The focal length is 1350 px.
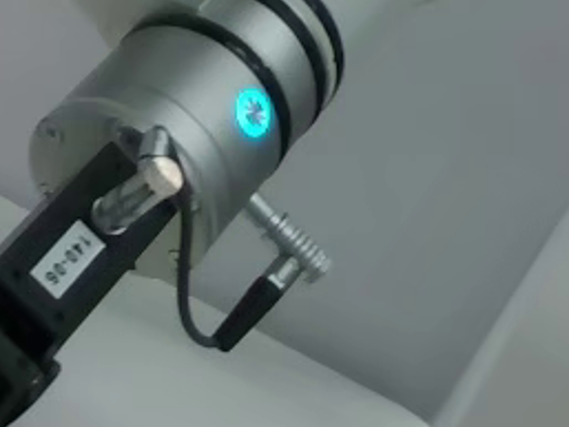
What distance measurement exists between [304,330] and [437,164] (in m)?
0.13

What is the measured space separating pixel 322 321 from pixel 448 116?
0.466ft

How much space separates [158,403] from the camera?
61.6 cm

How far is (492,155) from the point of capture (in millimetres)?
787

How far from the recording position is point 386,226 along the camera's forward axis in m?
0.80

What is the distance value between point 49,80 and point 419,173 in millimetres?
219

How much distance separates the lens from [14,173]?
780 millimetres

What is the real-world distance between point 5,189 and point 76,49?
0.09 m

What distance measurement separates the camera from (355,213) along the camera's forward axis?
79.2 centimetres

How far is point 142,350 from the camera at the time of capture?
666 mm

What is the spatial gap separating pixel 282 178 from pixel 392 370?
13.8 cm

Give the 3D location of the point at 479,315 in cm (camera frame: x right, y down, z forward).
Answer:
(11.6, 6.1, 81.3)

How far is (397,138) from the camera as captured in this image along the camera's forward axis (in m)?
0.78

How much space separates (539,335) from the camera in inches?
100.39

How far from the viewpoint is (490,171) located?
2.589 ft

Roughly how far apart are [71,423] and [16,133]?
0.27m

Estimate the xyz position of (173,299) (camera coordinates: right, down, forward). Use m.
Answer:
(-0.063, 0.049, 0.765)

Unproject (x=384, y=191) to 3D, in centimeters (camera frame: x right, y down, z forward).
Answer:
(5.8, -1.3, 78.9)
